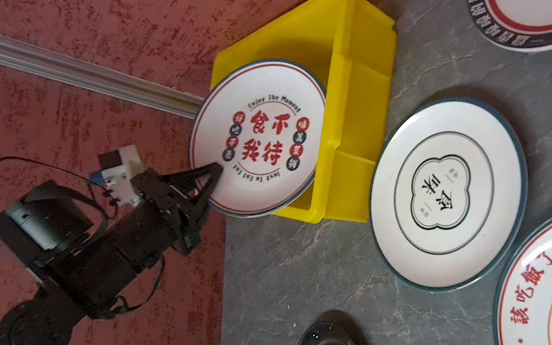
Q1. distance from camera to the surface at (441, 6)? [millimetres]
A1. around 432 millimetres

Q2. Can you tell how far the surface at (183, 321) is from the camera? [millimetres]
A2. around 788 millimetres

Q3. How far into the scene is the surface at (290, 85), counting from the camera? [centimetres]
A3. around 51.6 centimetres

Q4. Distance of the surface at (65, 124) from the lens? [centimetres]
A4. around 77.1 centimetres

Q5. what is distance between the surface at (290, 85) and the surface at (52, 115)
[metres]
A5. around 0.481 metres

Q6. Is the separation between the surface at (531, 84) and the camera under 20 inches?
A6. yep

